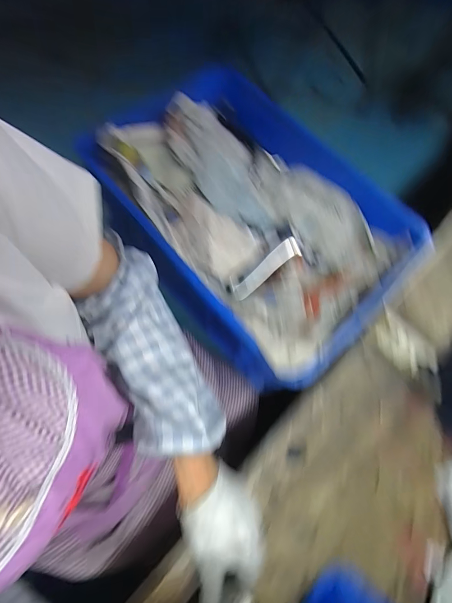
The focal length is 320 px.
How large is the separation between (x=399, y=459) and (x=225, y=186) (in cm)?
49.7

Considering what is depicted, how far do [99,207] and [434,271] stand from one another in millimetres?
519

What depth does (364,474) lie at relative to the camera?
403 mm

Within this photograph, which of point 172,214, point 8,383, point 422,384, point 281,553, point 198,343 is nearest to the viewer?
point 8,383

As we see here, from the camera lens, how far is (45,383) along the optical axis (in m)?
0.218

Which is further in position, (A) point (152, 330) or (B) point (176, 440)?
(A) point (152, 330)

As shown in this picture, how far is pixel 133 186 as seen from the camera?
50.0cm

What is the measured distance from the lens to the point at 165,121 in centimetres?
58.2

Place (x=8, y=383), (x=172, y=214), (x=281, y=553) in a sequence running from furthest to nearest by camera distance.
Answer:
(x=172, y=214) > (x=281, y=553) > (x=8, y=383)

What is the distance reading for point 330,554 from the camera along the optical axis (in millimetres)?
370

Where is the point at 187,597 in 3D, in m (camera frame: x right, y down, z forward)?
(-0.041, 0.320, 0.341)

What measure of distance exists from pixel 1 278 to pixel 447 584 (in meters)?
0.540

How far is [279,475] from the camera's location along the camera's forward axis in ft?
1.287

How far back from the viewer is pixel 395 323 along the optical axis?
480 mm

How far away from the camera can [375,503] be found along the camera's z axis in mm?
393

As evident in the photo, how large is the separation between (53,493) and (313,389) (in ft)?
1.047

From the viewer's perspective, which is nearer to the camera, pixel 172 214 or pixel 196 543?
pixel 196 543

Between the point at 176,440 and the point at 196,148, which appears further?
the point at 196,148

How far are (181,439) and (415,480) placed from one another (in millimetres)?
319

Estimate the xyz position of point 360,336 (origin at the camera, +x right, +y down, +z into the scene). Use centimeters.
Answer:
(19.7, 5.1, 46.3)

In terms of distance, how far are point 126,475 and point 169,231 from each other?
1.197 feet

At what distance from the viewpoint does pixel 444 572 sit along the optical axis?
36.8cm

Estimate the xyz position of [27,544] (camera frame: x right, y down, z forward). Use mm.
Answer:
(-147, 180, 235)
